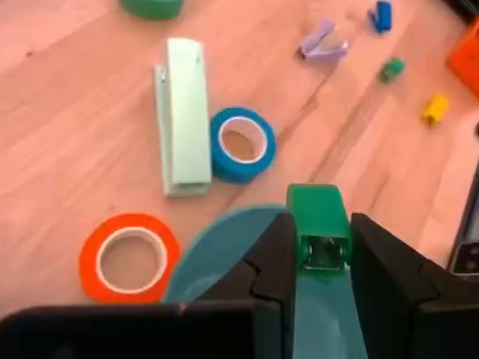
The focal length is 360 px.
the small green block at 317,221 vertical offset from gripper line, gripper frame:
up: 0.4 centimeters
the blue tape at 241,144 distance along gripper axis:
21.0 centimeters
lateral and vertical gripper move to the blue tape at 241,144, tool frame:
left: 5.2 centimeters, then down: 3.7 centimeters
